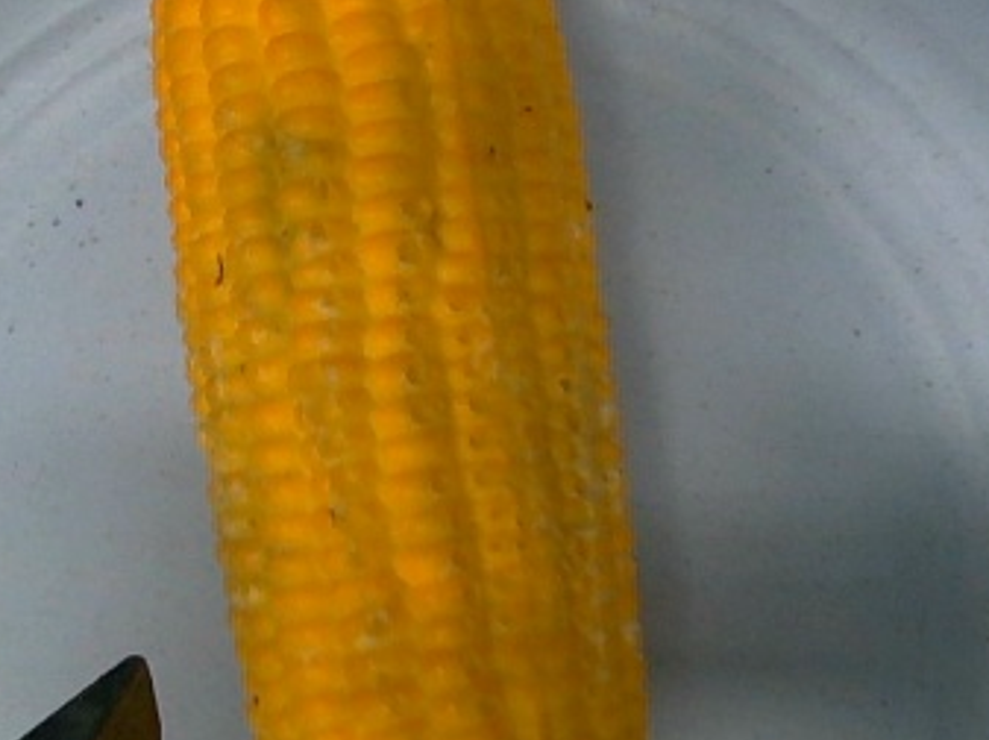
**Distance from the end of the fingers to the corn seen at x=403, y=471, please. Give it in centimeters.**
3.3 cm

